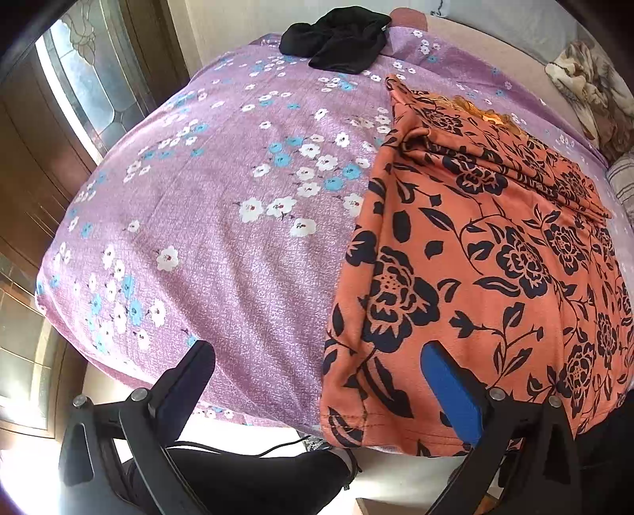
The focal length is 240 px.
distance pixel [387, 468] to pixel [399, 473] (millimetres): 34
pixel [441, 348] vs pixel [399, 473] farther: pixel [399, 473]
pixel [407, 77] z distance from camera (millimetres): 371
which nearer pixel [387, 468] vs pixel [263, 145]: pixel [263, 145]
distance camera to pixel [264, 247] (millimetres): 174
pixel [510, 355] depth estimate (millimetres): 128
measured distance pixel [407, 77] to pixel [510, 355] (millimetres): 543
